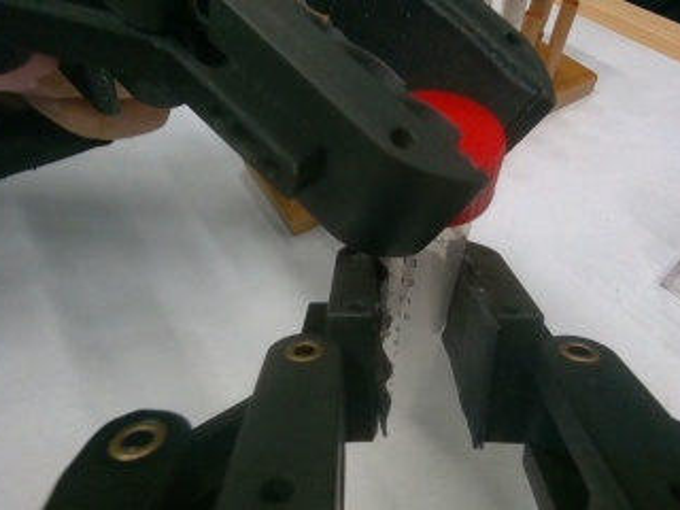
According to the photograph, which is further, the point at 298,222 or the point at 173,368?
the point at 298,222

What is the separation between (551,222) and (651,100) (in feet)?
0.49

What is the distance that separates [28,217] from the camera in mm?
277

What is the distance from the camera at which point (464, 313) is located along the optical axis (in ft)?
0.28

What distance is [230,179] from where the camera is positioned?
0.950ft

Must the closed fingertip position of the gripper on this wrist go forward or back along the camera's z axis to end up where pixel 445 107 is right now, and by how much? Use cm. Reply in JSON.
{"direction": "back", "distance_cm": 4.4}

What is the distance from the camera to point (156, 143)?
315 millimetres

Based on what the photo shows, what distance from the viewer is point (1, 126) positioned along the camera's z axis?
0.511ft

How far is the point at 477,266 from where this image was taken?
8.8cm

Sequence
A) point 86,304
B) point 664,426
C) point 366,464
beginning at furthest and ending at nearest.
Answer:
point 86,304
point 366,464
point 664,426

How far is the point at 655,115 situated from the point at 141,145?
34.9 centimetres

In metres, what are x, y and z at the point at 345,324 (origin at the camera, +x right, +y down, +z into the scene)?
(0.001, 0.011, 0.075)

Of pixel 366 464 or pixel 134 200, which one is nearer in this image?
pixel 366 464

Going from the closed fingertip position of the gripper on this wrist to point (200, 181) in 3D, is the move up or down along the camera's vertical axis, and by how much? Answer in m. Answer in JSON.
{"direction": "up", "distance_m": 0.051}

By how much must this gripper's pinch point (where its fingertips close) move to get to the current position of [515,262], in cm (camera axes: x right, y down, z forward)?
(7.6, -0.2, 12.6)

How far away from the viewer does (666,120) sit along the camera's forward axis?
0.977 feet

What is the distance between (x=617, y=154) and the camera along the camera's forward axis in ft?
0.92

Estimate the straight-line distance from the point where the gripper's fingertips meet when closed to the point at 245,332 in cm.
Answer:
13.0

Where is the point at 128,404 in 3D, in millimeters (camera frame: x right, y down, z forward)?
(-91, 65, 204)

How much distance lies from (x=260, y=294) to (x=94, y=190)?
135 mm

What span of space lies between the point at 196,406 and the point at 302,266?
0.277 feet

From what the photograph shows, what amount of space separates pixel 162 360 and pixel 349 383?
16.3cm

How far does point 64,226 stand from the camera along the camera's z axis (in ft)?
0.89

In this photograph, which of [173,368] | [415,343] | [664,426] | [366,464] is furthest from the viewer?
[173,368]

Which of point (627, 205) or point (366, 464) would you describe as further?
point (627, 205)

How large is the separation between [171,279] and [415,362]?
17.8 cm

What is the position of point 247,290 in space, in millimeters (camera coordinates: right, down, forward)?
(-46, 18, 238)
